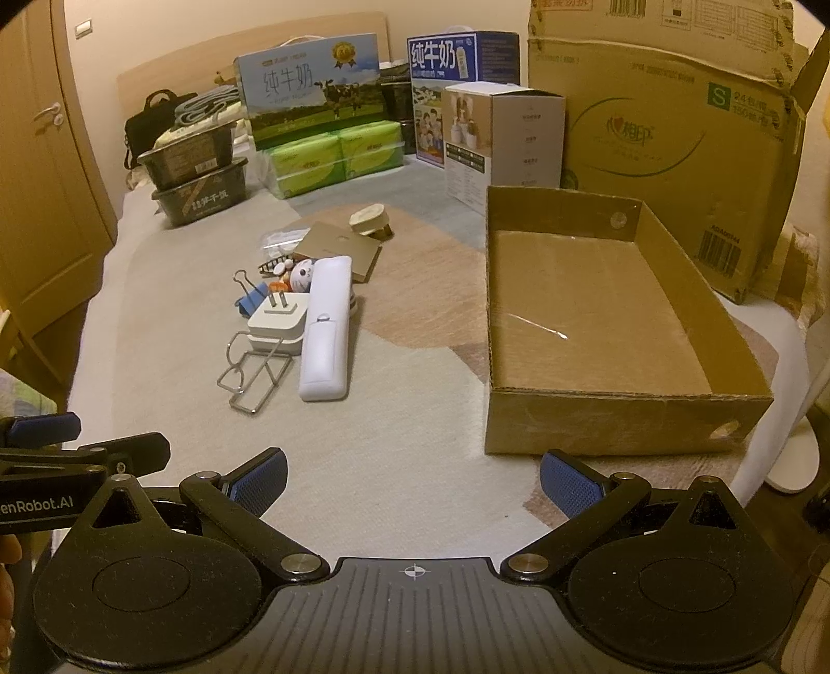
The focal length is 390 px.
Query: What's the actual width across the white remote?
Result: Roughly 3.7 cm
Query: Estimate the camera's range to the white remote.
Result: Roughly 29.3 cm
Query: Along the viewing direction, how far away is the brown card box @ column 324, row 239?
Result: Roughly 43.0 cm
